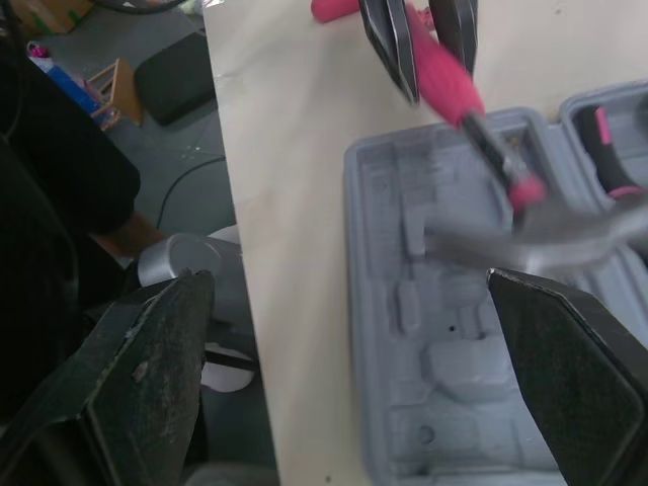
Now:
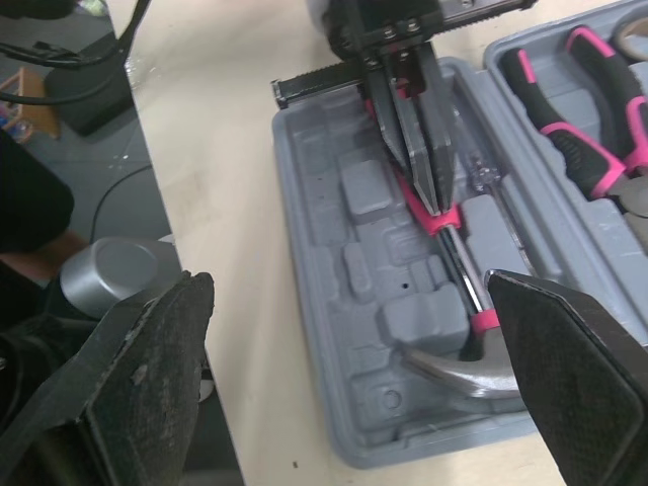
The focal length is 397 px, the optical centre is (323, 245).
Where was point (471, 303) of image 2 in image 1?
hidden
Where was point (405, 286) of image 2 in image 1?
[452, 328]
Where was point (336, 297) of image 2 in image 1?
[386, 329]
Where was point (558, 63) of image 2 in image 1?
[638, 122]
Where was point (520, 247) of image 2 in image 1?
hidden
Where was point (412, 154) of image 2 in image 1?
moved
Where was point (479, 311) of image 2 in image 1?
hidden
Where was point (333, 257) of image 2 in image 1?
[387, 291]
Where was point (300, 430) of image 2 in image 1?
[337, 447]
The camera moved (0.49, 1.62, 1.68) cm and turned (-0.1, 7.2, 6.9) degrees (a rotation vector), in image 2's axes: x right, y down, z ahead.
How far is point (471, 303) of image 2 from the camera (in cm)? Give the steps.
Match in image 1: hidden, so can't triangulate
Depth ≈ 17.3 cm
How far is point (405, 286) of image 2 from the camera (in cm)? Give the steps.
Match in image 1: (452, 328)
Lens distortion: small
Without the rotation = (452, 328) rotated by (0.1, -7.2, -6.9) degrees = (407, 312)
Shift in y = 312 - 286 = 26 px
Pixels from centre = 312 - 245 = 67 px
Depth = (focal length · move down - pixels from centre · move ahead) / shift = (397 · 1.62 - 67 · 1.68) / 26 = (643.14 - 112.56) / 26 = 530.58 / 26 = 20.4 cm
